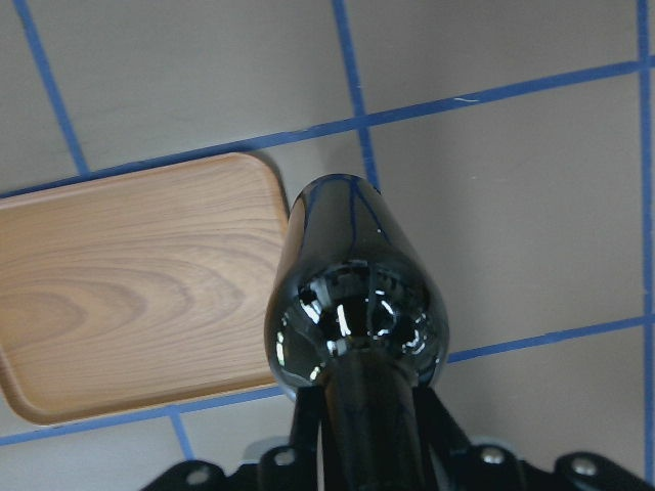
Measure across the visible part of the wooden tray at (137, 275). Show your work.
Actual size ≈ 22.8 cm
Opposite edges: (121, 176), (162, 403)
Apparent size = √((162 - 121)² + (403 - 176)²) = 231 px
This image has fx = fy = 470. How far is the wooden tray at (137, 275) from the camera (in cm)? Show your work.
Depth = focal length × actual size / apparent size = 470 × 22.8 / 231 = 46.4 cm
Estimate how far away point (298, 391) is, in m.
0.145
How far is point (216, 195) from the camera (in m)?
0.418
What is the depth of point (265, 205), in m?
0.422
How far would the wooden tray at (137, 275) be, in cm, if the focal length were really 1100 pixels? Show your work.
Depth = focal length × actual size / apparent size = 1100 × 22.8 / 231 = 108.6 cm
